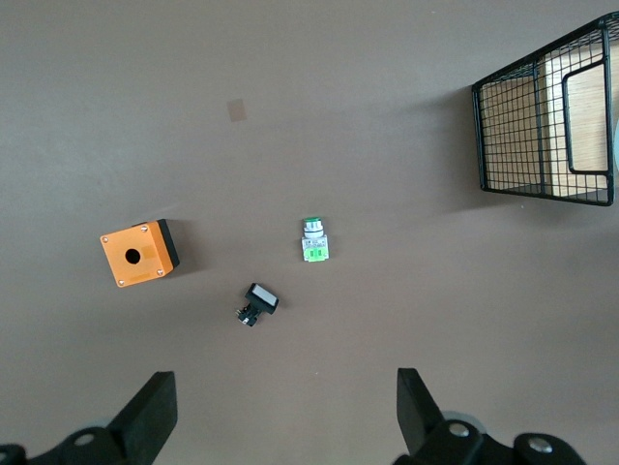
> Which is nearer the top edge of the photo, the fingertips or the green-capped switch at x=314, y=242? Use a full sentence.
The green-capped switch at x=314, y=242 is nearer the top of the photo than the fingertips.
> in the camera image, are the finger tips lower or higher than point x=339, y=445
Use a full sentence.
In the camera image, the finger tips appear higher than point x=339, y=445.
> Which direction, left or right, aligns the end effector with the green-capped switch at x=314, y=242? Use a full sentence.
To center on the green-capped switch at x=314, y=242, the arm must translate right.
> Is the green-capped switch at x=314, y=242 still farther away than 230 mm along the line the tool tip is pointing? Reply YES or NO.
YES
